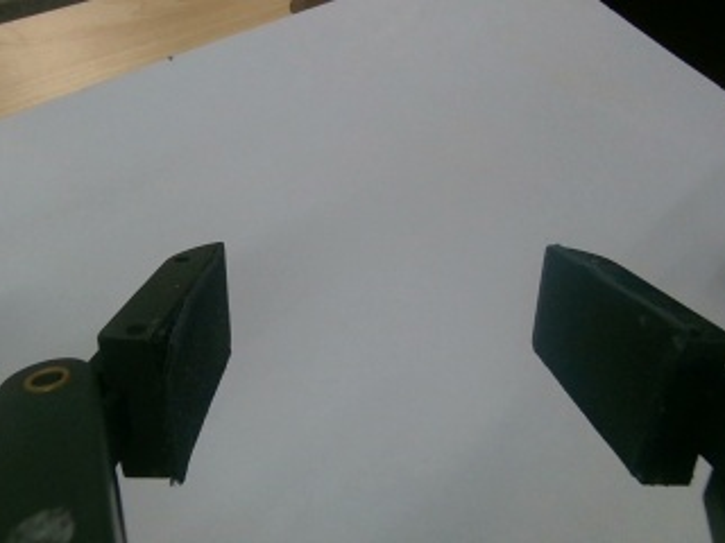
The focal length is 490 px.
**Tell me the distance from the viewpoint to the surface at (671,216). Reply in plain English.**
The camera is 14.0 in from the surface at (671,216).

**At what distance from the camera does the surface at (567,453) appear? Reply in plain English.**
It's about 9.8 in away.

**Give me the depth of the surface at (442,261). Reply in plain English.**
11.4 in or so.

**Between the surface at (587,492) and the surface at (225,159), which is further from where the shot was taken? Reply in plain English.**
The surface at (225,159) is the more distant one.

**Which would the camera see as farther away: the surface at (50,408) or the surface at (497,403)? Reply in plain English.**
The surface at (497,403).

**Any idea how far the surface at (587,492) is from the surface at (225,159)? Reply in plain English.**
Around 10.3 in, point to point.

